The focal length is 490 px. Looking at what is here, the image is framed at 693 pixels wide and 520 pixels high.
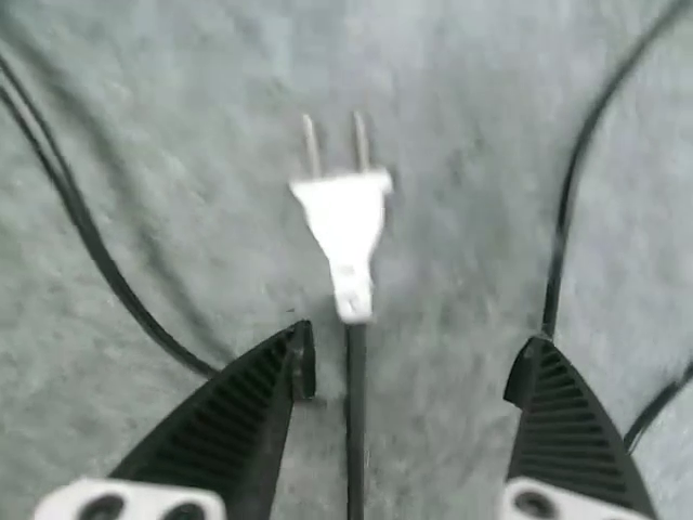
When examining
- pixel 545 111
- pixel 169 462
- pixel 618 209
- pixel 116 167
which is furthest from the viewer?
pixel 618 209

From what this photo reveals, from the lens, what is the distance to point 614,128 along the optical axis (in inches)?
6.08

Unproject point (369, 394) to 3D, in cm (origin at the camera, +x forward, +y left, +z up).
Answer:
(15.4, -0.4, -4.2)

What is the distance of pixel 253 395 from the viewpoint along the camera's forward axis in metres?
0.098

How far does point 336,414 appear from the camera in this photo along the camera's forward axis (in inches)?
6.00

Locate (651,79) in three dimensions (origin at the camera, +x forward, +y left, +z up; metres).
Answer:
(0.153, -0.092, 0.057)

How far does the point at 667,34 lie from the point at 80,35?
0.163 m

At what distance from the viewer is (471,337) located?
16.0 cm

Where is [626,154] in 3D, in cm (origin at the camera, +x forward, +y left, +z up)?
(15.9, -8.7, 3.4)

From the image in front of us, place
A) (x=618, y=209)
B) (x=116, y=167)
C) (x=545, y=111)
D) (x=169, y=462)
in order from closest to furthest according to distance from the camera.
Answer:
(x=169, y=462), (x=116, y=167), (x=545, y=111), (x=618, y=209)

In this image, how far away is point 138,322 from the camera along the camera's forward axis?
0.125 meters

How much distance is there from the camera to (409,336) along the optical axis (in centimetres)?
15.2

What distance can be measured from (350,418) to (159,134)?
99 millimetres

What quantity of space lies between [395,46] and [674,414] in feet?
0.636

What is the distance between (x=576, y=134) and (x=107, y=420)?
157 millimetres

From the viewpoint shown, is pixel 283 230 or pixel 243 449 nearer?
pixel 243 449

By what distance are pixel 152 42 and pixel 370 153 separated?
0.187 ft

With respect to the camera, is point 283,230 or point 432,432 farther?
point 432,432

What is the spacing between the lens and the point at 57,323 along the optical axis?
0.391 feet

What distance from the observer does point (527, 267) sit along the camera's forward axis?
0.519 feet

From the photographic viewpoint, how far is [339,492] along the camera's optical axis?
16.2cm

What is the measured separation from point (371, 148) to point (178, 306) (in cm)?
6.5
